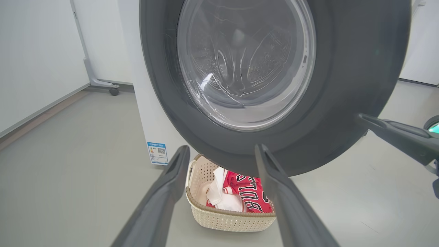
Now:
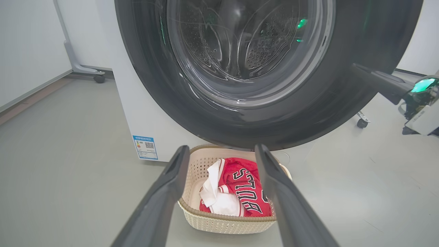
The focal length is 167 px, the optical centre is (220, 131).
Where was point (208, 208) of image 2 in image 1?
[214, 206]
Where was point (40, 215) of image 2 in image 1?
[65, 211]
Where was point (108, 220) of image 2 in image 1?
[125, 217]
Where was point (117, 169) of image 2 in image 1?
[132, 173]
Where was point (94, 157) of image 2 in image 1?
[112, 161]
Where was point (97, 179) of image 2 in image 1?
[114, 181]
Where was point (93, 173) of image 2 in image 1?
[111, 176]
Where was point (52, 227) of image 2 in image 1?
[76, 222]
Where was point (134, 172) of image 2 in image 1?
[147, 175]
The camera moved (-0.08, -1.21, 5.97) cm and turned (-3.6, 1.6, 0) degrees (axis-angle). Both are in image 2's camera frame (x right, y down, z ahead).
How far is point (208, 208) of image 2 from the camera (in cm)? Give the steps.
Same point in image 1: (214, 206)
Lens distortion: small
Without the rotation = (214, 206) rotated by (3.6, -1.6, 0) degrees = (210, 194)
Shift in y = 194 − 208 = -14 px
Pixels from centre = 194 − 131 = 63 px
Depth = (focal length × move down − pixels from centre × move ahead) ÷ shift = (167 × (-1.21) − 63 × 5.97) ÷ (-14) = (-202.07 − 376.11) ÷ (-14) = -578.18 ÷ (-14) = 41.3 cm
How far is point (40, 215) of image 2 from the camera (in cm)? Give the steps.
Same point in image 1: (65, 211)
Lens distortion: too large to triangulate
Depth by eye ≈ 37.5 cm
